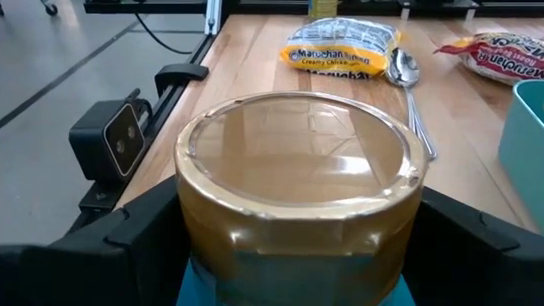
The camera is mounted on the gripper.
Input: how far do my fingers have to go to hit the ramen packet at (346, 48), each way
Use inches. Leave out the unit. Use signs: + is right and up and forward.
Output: [3.5, 0.4, 11.1]
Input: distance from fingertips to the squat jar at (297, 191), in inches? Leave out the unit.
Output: 1.2
